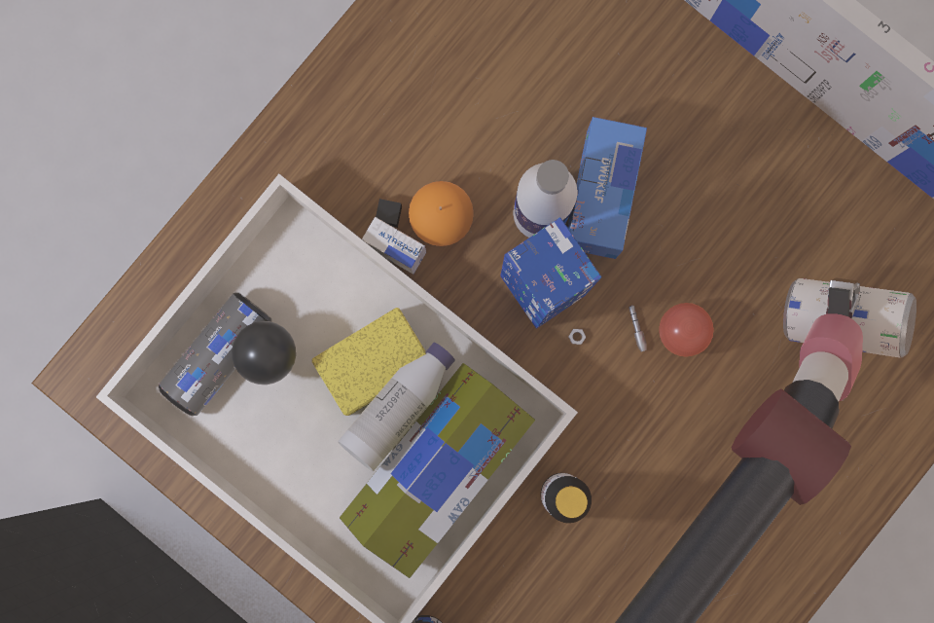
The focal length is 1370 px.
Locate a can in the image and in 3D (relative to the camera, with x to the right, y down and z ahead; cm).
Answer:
(209, 356), at (-27.1, 4.8, 144.3)

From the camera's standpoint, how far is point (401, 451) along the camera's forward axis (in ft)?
4.719

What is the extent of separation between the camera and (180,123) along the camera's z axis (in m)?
2.409

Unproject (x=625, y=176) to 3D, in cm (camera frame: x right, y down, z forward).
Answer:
(16.6, -14.2, 143.9)

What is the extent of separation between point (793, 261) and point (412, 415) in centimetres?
45.6

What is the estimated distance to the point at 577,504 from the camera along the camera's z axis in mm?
1342

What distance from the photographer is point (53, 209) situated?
2398mm

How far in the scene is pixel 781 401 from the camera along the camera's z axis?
120.6 cm

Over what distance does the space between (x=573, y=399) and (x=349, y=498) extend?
26.6 cm

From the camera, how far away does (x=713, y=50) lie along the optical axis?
1525 mm

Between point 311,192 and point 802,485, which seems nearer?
point 802,485

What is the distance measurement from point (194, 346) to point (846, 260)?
71.5 centimetres

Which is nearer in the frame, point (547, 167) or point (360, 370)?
point (547, 167)

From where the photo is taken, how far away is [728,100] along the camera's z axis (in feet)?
4.988

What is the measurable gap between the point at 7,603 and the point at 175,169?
99.7 centimetres

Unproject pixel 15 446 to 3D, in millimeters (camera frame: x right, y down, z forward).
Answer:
(-780, 233, 2365)

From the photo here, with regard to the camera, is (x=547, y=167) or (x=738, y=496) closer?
(x=738, y=496)

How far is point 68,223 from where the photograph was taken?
2.396m

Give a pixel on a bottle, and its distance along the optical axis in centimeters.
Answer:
(544,197), 131.8 centimeters
